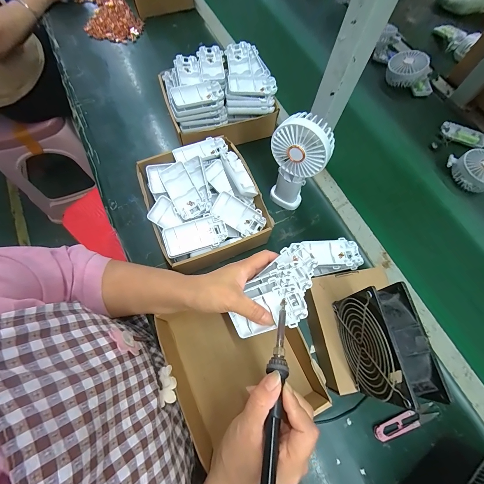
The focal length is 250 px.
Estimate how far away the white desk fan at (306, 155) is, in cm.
41.5
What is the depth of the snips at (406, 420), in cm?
36.5
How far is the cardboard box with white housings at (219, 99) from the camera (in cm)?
52.4
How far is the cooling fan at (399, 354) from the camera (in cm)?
30.3
